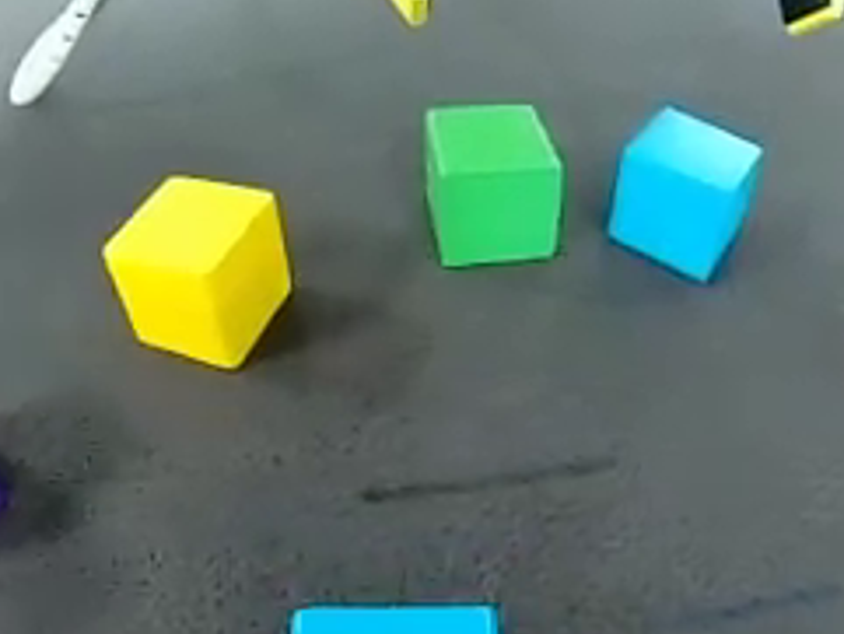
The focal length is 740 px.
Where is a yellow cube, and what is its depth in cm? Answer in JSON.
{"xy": [201, 267], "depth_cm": 14.7}
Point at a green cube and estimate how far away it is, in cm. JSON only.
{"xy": [488, 159], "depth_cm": 16.9}
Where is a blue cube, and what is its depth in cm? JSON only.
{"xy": [684, 176], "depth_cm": 16.7}
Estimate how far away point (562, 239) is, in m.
0.194
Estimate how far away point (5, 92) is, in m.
0.272
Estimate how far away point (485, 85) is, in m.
0.246
